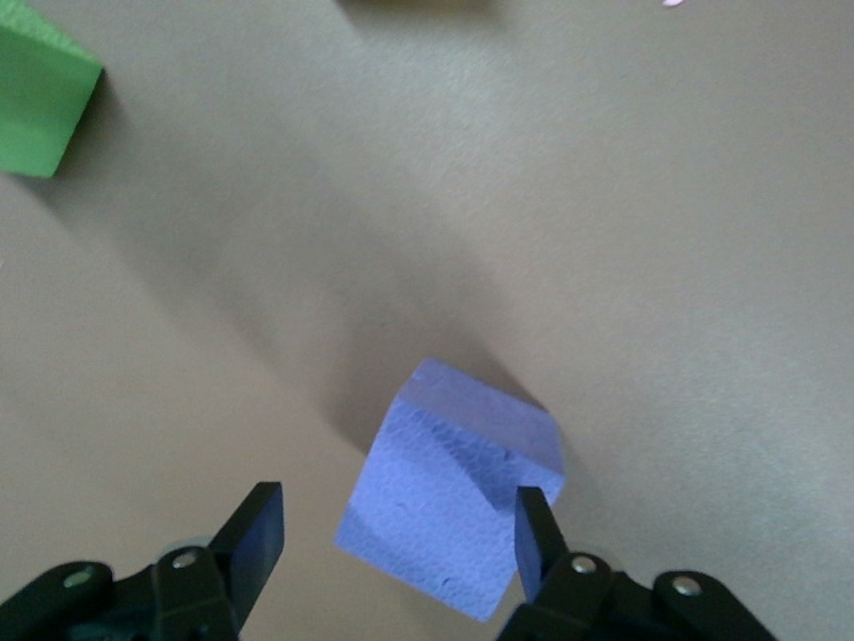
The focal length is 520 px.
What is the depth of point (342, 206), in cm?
22.0
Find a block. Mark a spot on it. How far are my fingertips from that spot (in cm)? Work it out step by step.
Where the fingertips would meet: at (398, 521), depth ≈ 16.4 cm
Block: at (429, 514), depth ≈ 16.8 cm
Ahead = object depth - fingertip depth = 16.8 - 16.4 = 0.4 cm
Right of the fingertips ≈ 1.0 cm
Down from the fingertips ≈ -0.1 cm
Straight-line distance = √(ahead² + right² + down²) = √(0.4² + 1.0² + (-0.1)²) = 1.1 cm
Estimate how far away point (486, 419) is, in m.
0.177
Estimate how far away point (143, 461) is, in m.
0.259
